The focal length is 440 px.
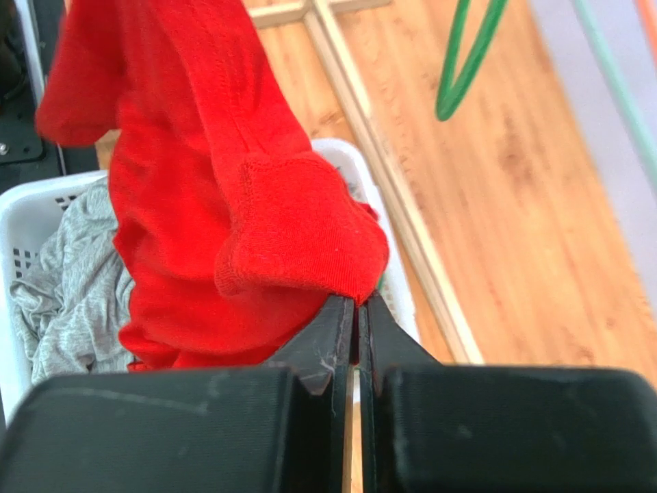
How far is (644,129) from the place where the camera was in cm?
59.5

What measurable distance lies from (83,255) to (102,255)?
0.56 inches

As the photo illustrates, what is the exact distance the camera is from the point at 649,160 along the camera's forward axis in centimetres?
59.3

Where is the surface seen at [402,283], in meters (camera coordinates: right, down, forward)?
(0.077, 0.038, 0.446)

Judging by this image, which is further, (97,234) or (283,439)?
(97,234)

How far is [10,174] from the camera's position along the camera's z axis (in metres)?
0.485

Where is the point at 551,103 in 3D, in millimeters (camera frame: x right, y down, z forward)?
(365, -233, 691)

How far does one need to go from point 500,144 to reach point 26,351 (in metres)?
0.623

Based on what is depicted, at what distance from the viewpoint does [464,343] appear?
0.520 m

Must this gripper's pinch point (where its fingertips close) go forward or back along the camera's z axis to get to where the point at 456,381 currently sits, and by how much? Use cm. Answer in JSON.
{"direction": "back", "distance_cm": 11.6}

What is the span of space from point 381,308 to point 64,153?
0.518 m

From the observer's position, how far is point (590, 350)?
0.600 metres

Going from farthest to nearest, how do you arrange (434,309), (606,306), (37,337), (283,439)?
(606,306) → (434,309) → (37,337) → (283,439)

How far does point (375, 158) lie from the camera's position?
568mm

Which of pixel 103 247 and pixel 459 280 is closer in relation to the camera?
pixel 103 247

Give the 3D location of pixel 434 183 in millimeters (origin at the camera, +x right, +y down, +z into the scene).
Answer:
(149, -88, 606)

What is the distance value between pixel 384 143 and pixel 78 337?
0.386 meters

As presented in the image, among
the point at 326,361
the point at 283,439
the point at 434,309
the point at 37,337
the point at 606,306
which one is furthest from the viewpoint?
the point at 606,306

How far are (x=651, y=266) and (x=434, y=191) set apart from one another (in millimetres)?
358

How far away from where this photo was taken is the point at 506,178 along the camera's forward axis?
0.636 meters

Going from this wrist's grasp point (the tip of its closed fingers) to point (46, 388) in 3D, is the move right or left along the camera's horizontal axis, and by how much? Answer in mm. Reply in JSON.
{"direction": "left", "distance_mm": 33}

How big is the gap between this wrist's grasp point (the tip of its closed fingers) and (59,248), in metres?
0.360

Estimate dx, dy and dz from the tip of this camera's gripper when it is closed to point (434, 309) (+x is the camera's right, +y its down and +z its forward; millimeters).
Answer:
(124, 64, 402)

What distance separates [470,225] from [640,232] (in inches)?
10.91

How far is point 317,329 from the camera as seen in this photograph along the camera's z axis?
0.103m

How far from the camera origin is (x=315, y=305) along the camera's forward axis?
0.149 m

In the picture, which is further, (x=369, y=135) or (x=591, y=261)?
(x=591, y=261)
